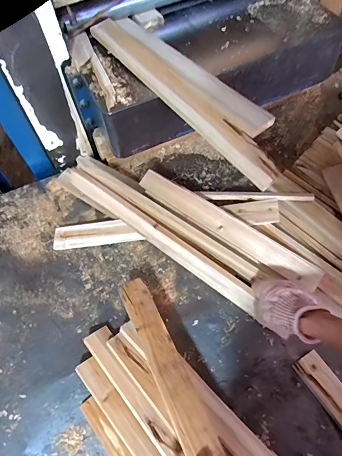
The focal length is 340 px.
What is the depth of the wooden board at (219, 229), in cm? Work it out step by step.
Edges: (143, 176), (304, 276)
True size ≈ 38.2 cm
Size in pixels = √((304 − 143)² + (276 − 176)²) = 190 px
Depth = focal length × true size / size in pixels = 340 × 38.2 / 190 = 68.4 cm
